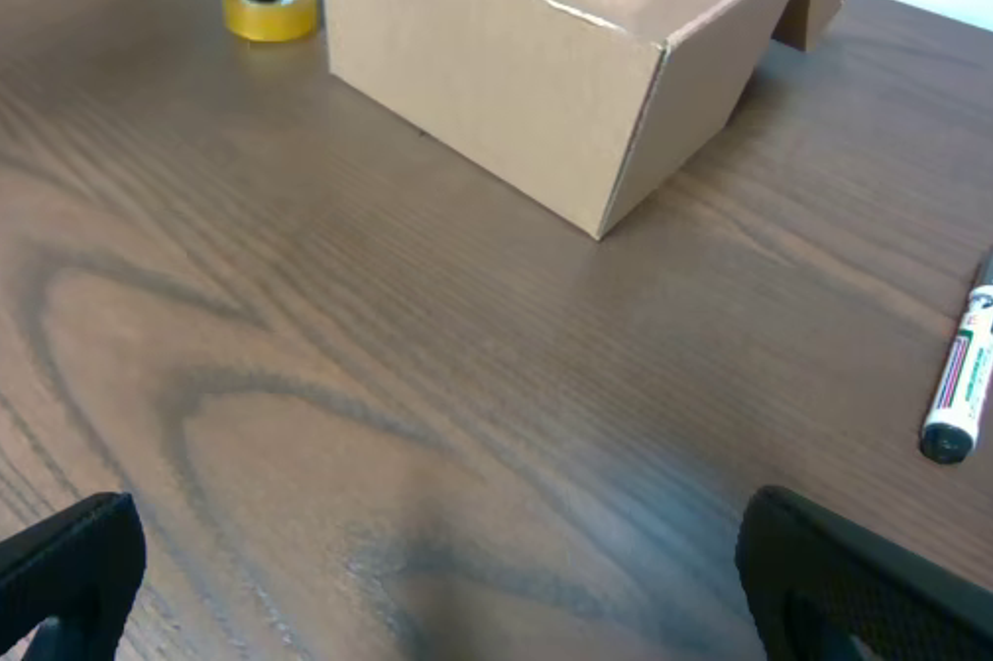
**Question:** Horizontally speaking, is the box at pixel (563, 60) right of the tool tip?
a. Yes b. No
**Answer:** a

**Question:** find the forward offset of the box at pixel (563, 60) from the fingertips along the approach axis
a. 8.1 in b. 3.8 in
**Answer:** a

**Question:** Up or down, and how much, to bring the fingers in line with the box at pixel (563, 60) in the wrist camera picture?
a. down 2.1 in b. up 2.1 in
**Answer:** b

